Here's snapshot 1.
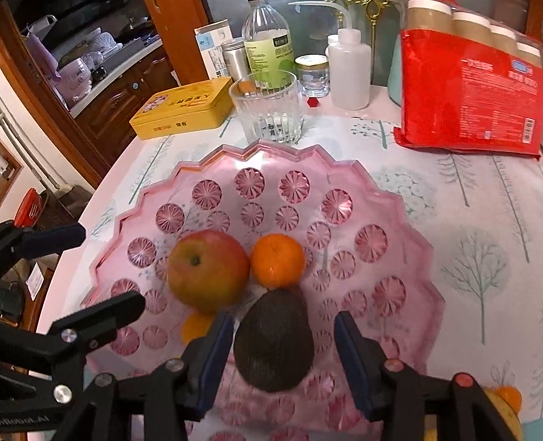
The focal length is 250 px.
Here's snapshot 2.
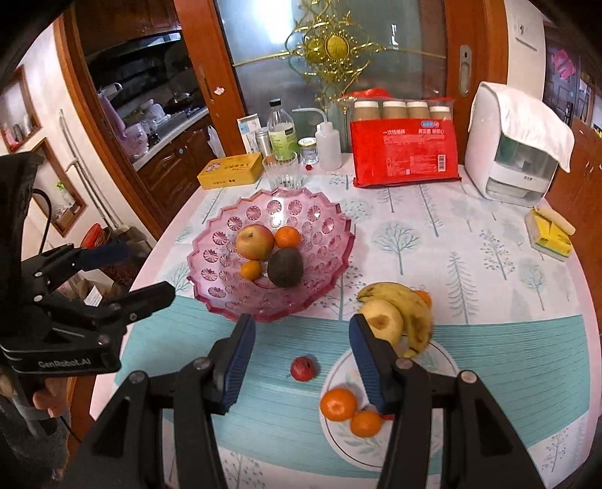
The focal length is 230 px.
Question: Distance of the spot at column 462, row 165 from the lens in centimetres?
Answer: Roughly 53.5 cm.

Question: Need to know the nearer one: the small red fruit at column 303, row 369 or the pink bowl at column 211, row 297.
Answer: The small red fruit.

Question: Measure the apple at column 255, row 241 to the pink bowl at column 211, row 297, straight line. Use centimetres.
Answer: Roughly 12.0 cm.

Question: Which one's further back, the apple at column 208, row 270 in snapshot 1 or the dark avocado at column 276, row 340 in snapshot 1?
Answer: The apple.

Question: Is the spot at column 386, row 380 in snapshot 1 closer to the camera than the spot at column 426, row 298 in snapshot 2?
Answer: Yes.

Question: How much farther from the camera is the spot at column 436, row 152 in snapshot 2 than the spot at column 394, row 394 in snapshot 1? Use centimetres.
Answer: 37.6 cm.

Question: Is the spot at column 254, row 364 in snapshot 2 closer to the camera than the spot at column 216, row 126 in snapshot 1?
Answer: Yes.

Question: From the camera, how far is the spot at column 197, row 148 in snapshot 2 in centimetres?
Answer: Roughly 149.4 cm.

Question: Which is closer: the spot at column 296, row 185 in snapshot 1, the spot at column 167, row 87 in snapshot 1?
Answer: The spot at column 296, row 185 in snapshot 1.

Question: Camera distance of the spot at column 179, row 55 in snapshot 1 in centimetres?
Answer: Roughly 45.3 cm.

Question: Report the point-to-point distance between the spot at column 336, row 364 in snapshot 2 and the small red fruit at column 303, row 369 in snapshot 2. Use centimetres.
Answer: Roughly 5.3 cm.

